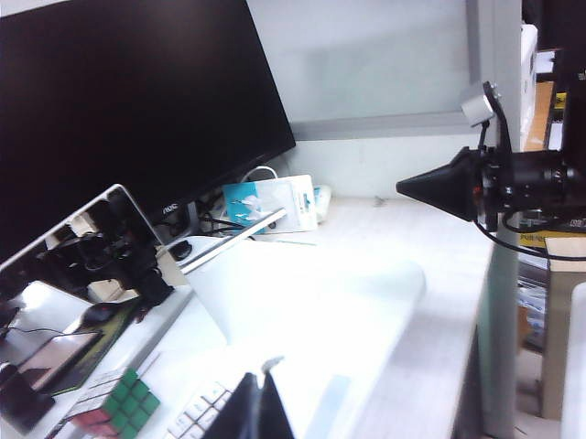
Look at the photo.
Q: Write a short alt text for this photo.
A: A tilted view of a bright white desk with a large dark monitor, a puzzle cube and a black robotic gripper.
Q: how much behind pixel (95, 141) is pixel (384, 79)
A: 133 mm
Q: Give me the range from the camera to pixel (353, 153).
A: 794 mm
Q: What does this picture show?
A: It shows a cluttered white desk with a dark screen, a colourful puzzle cube and white keys, with a black mechanical device coming in from the right.
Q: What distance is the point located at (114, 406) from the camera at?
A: 426 mm
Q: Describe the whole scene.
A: The camera looks at an angle across a white desk, part of which is washed out by bright light. A large dark monitor stands at the upper left, with cables, a small blue-and-white box and other clutter around it, and a green-and-red puzzle cube sits at the lower left near some white keys. A black gripper-like device reaches in from the right, in front of shelves filled with assorted items.
